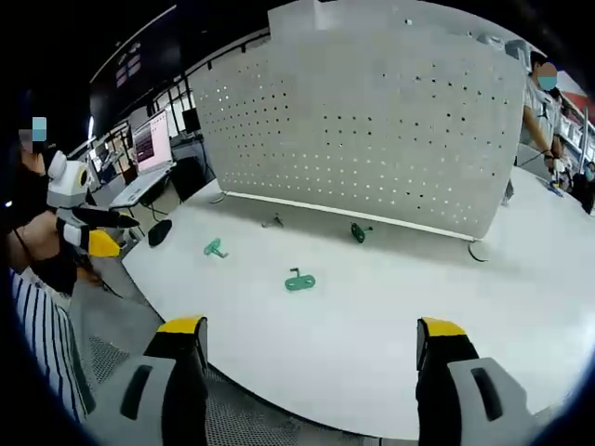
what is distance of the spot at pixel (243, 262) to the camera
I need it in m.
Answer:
0.340 m
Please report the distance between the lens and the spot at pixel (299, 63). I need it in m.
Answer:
0.247 m
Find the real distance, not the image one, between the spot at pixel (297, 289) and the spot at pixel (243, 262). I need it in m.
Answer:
0.122 m
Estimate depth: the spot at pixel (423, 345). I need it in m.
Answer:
0.072 m
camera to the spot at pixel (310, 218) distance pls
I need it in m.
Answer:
0.417 m
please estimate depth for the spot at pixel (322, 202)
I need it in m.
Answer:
0.429 m
